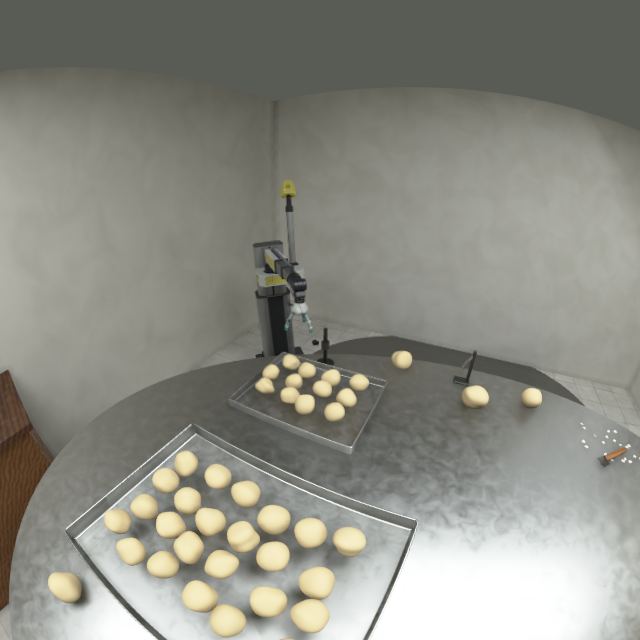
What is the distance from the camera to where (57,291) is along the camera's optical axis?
1598 millimetres

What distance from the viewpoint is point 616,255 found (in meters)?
2.051

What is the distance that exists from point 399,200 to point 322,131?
4.029 feet

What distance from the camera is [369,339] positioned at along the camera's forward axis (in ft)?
11.941

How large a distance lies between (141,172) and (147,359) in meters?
1.660

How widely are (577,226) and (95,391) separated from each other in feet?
15.593

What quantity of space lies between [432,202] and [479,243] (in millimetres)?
656

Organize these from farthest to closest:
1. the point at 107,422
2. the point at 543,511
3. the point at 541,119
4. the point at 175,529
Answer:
the point at 541,119
the point at 107,422
the point at 543,511
the point at 175,529

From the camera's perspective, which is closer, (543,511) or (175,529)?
(175,529)

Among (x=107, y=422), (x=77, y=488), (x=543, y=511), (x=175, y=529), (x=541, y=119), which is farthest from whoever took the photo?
(x=541, y=119)

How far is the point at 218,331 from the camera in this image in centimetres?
333.2

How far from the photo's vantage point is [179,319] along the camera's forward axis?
2.774 meters

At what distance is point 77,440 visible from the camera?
3.359 feet

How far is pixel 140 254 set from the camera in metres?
2.218

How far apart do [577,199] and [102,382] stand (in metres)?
4.738

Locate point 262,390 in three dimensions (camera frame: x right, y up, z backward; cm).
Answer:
(-26.2, -32.2, -134.5)

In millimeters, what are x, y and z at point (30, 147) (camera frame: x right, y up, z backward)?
(-1900, 1132, -1100)

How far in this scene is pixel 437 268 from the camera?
3.140 metres

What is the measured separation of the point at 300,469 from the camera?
1.041 m

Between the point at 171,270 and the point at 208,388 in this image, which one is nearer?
the point at 208,388

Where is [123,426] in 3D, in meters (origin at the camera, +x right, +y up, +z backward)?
(-0.922, -0.500, -1.158)

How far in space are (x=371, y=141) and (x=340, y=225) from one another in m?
1.062
